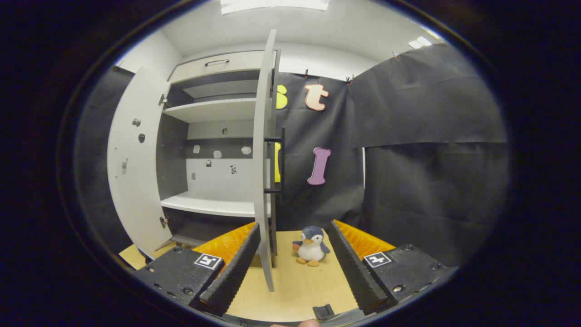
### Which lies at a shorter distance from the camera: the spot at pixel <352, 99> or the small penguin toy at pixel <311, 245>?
the small penguin toy at pixel <311, 245>

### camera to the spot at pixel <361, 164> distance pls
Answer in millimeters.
~1093 millimeters

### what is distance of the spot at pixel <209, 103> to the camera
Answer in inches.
~16.8 inches

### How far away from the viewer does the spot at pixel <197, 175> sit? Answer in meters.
~0.719 meters

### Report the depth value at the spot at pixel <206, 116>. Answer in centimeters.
~57.7 centimeters

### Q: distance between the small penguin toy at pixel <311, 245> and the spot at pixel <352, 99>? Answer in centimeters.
~126.3 centimeters

